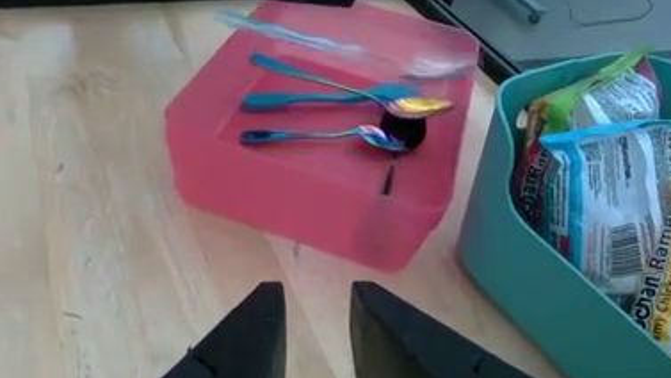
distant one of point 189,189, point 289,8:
point 289,8
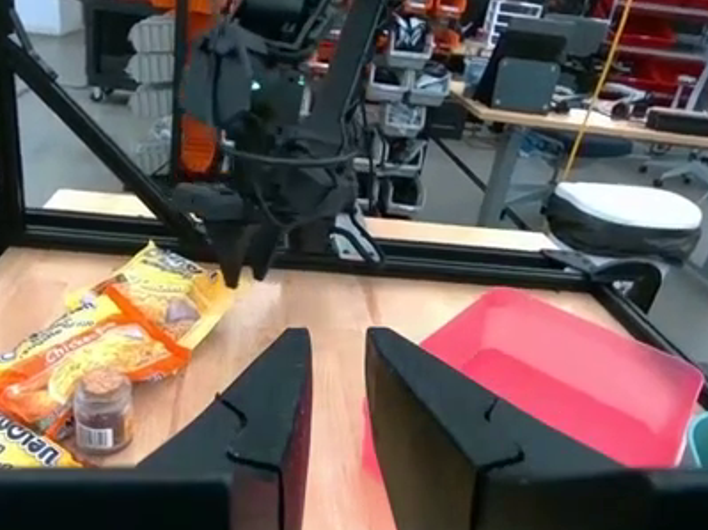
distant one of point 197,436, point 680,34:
point 680,34
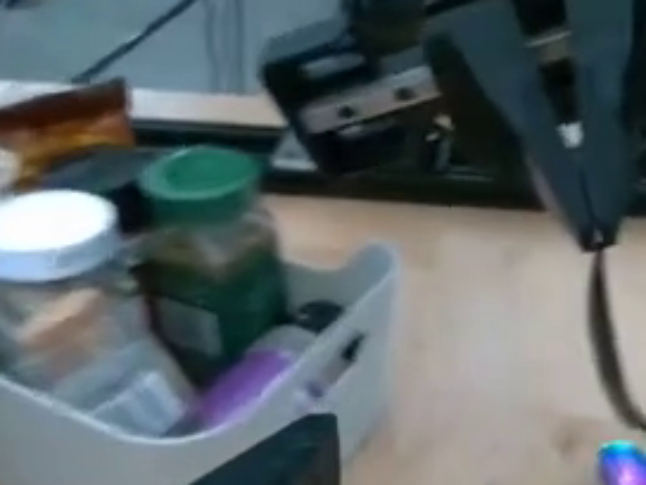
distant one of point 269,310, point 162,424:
point 269,310
